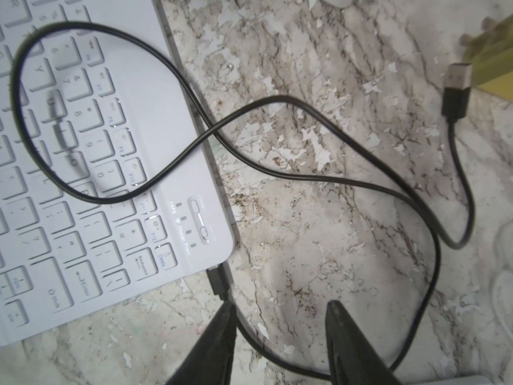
**Question:** How far forward is the keyboard at (62, 256), measured from the fingertips along where the gripper points? Use mm. Digits only.
**Answer:** 33

**Question:** Exercise: find the lateral displacement from the fingertips to the keyboard at (62, 256). Use mm. Digits only. Count right as positive.
**Answer:** -125

